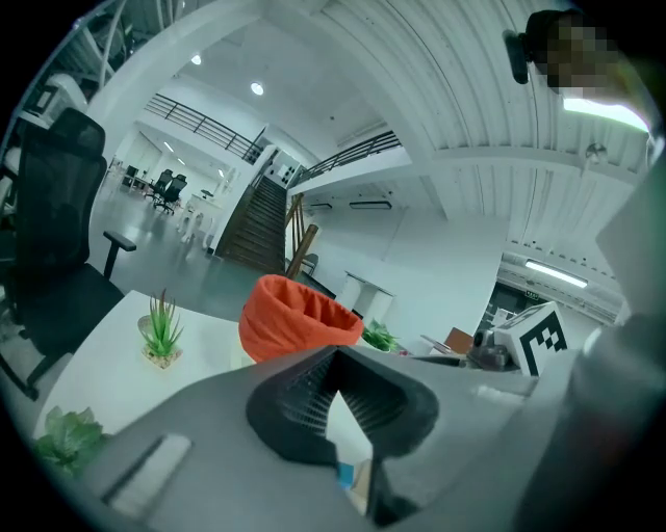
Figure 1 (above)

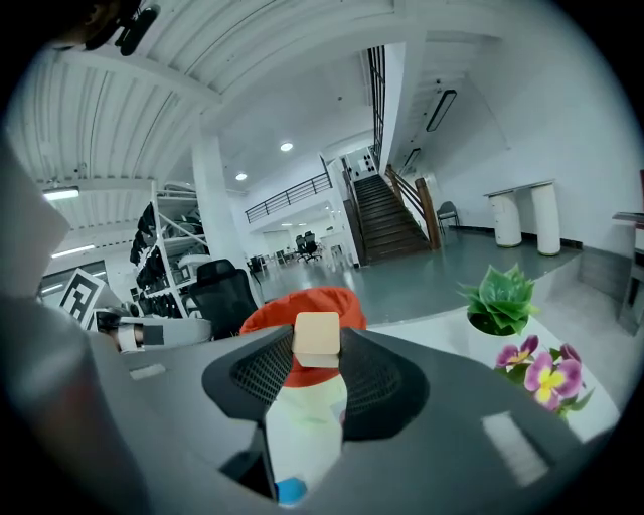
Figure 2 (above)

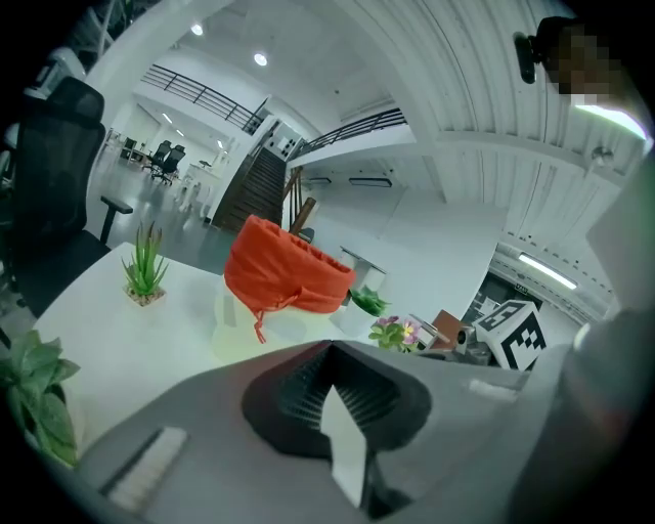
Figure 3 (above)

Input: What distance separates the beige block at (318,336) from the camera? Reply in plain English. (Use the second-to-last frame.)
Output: Around 0.3 feet.
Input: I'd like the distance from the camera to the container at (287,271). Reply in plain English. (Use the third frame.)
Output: I'd say 0.5 feet.
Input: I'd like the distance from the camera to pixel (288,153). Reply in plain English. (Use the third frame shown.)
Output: The depth is 16.1 feet.
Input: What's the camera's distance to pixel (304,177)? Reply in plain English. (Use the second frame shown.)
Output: 18.6 feet, roughly.
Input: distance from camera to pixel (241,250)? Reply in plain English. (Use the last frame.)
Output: I'd say 0.5 feet.
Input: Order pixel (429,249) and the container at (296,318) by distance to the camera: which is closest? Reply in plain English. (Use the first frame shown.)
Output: The container at (296,318), I think.
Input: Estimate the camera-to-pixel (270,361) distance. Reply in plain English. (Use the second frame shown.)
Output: The depth is 0.2 feet.
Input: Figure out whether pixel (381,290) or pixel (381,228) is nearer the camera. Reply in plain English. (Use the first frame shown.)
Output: Pixel (381,290) is in front.
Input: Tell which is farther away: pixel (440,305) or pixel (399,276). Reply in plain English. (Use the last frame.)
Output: Pixel (399,276) is further.
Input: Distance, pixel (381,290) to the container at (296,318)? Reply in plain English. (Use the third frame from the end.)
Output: roughly 8.1 feet
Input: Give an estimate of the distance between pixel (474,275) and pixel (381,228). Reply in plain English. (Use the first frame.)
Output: They're about 6.6 feet apart.
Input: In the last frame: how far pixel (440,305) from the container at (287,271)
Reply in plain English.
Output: ~8.4 feet
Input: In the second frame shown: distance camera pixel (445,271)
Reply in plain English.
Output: Close to 5.3 feet.
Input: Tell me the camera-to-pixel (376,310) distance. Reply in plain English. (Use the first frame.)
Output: About 7.9 feet.
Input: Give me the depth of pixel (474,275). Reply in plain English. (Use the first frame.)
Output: Pixel (474,275) sits about 6.1 feet away.
